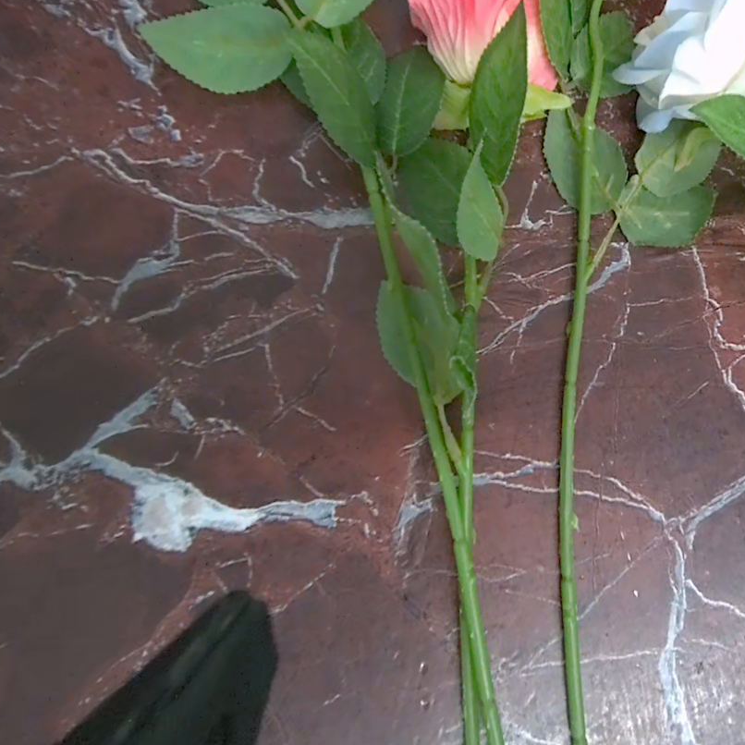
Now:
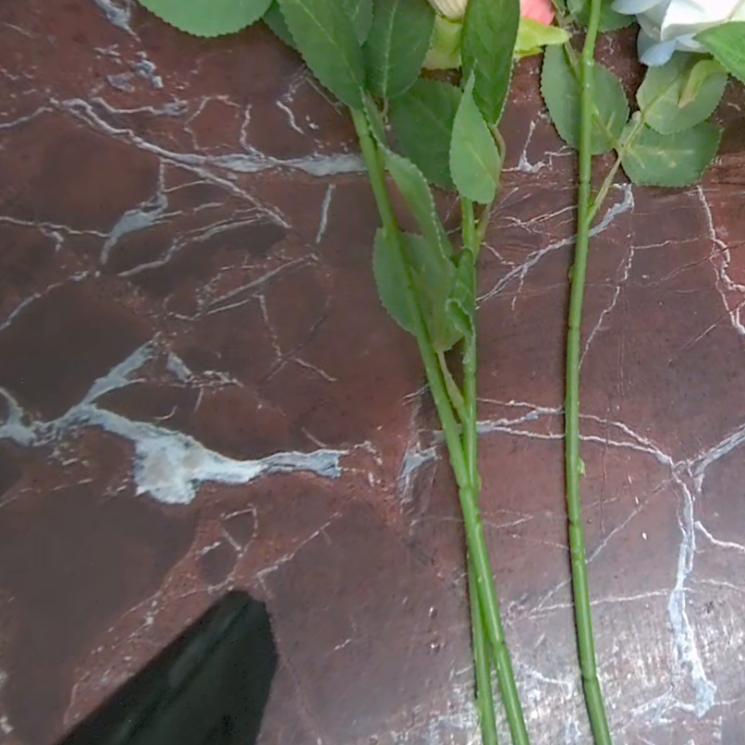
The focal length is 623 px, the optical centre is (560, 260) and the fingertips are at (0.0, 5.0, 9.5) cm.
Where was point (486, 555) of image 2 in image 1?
[479, 611]
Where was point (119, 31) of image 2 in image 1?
[142, 86]
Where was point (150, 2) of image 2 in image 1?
[173, 59]
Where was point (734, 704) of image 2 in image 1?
out of view
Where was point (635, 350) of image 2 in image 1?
[629, 406]
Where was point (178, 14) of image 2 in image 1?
[200, 71]
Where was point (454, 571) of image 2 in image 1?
[445, 626]
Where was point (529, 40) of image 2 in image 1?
[534, 105]
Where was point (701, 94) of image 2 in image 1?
[696, 159]
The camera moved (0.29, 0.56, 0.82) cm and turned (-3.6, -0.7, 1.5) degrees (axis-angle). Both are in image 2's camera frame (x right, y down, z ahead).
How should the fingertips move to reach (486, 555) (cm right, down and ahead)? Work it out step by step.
Match in image 1: (479, 611)
Lens distortion: small, but non-square pixels can throw off triangulation
Depth: about 21.3 cm
Right of the camera: about -2.5 cm
Down from the camera: about 9.5 cm
Offset = (right, down, depth) - fingertips = (-2.5, 9.5, 21.3) - (0.0, 5.0, 9.5) = (-2.5, 4.5, 11.8) cm
Between the fingers? no
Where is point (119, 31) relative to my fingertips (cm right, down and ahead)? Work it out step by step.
Match in image 1: (142, 86)
Lens distortion: small, but non-square pixels can throw off triangulation
Depth: about 23.4 cm
Right of the camera: about -16.6 cm
Down from the camera: about -8.1 cm
Offset = (right, down, depth) - fingertips = (-16.6, -8.1, 23.4) - (0.0, 5.0, 9.5) = (-16.6, -13.1, 13.9) cm
Between the fingers? no
